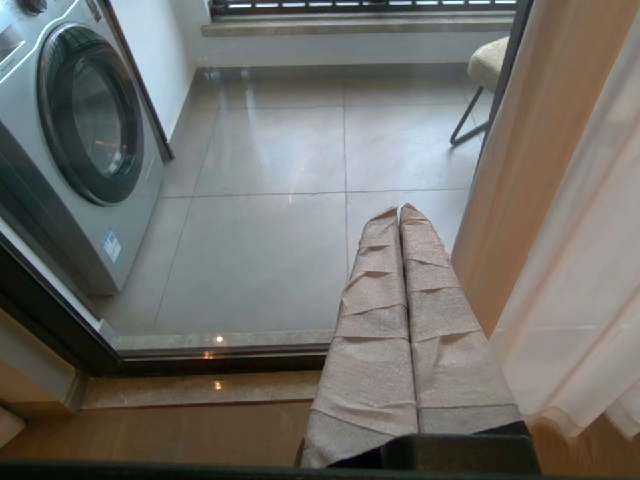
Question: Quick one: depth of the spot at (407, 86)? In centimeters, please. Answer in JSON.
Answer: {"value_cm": 194.4}

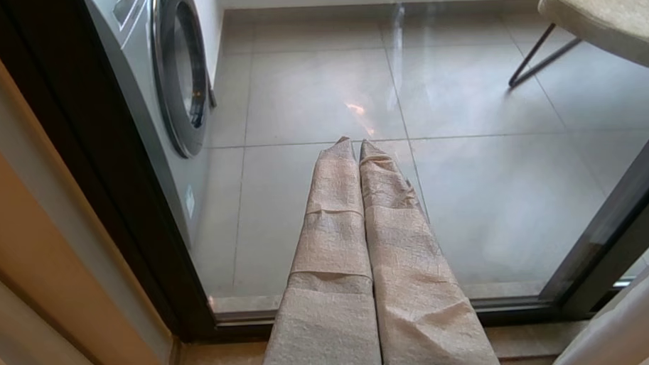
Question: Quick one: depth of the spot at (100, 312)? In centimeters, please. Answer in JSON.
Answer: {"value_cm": 81.8}

